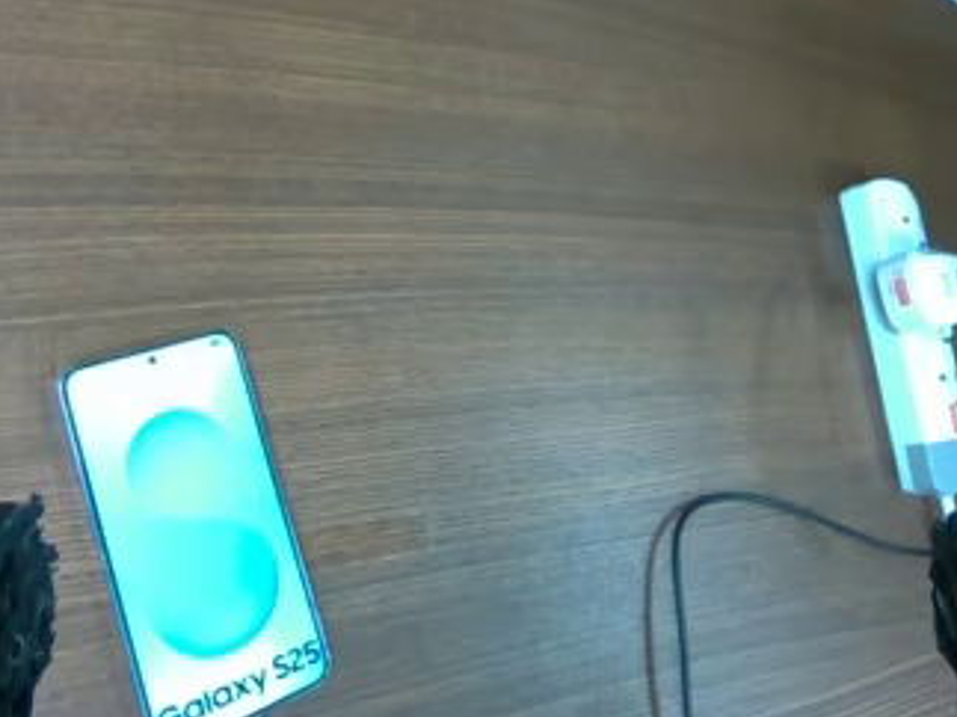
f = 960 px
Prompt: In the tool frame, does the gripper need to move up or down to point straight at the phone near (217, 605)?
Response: Move down.

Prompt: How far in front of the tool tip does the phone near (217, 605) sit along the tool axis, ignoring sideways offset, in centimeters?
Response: 19.0 centimeters along the approach axis.

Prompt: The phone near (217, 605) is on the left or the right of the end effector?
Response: Going by the photo, left.

